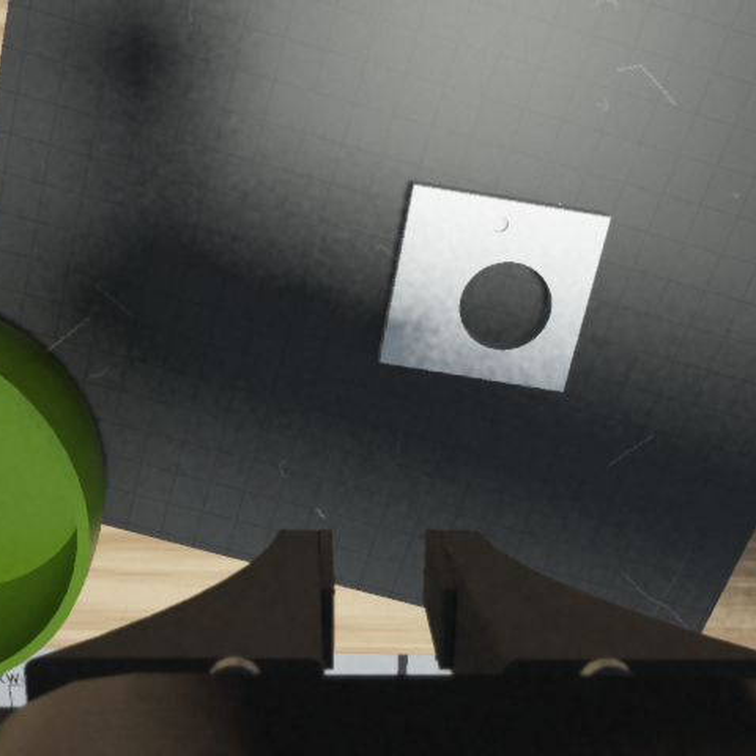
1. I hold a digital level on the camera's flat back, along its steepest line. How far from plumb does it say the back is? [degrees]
69 deg
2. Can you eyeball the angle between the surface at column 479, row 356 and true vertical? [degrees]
89 deg
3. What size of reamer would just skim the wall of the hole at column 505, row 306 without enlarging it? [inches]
1.3 in
